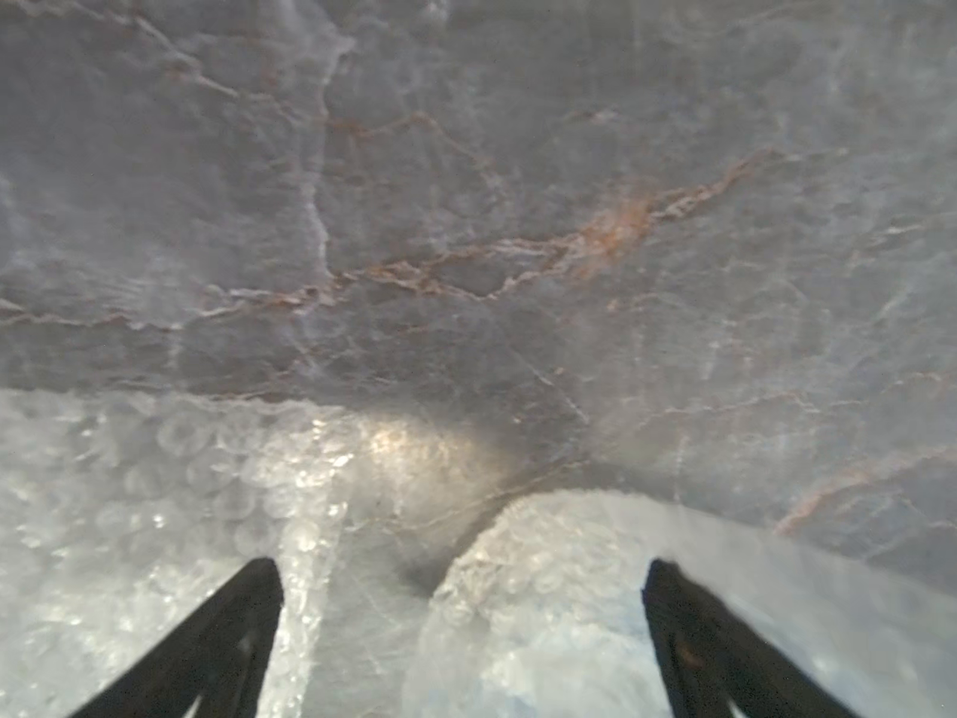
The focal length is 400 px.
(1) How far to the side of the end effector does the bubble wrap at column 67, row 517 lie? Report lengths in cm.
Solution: 9.0 cm to the left
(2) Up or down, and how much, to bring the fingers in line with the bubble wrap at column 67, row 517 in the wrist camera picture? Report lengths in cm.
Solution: 1.3 cm up
